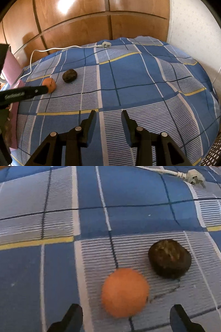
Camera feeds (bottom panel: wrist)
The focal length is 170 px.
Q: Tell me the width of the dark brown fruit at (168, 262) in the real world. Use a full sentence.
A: From the image, the width of the dark brown fruit at (168, 262) is estimated at 43mm.
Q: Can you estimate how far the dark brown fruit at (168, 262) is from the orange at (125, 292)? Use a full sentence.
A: The direct distance between the orange at (125, 292) and the dark brown fruit at (168, 262) works out to 59mm.
